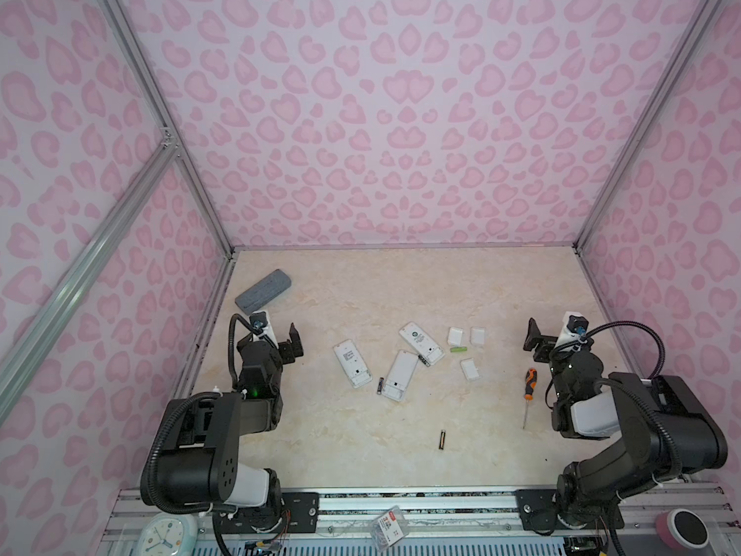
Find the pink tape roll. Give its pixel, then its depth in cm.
(681, 528), 68.8 cm
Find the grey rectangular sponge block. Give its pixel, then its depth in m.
(274, 285), 1.089 m
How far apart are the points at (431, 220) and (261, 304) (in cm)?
58.2
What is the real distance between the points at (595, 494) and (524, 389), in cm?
31.3
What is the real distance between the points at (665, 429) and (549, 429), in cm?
43.3
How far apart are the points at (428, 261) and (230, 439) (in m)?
0.84
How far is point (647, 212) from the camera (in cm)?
97.9
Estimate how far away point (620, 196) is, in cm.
107.6
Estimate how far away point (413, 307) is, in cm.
108.3
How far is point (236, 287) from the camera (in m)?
1.12
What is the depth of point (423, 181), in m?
1.08
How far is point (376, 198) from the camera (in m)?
1.13
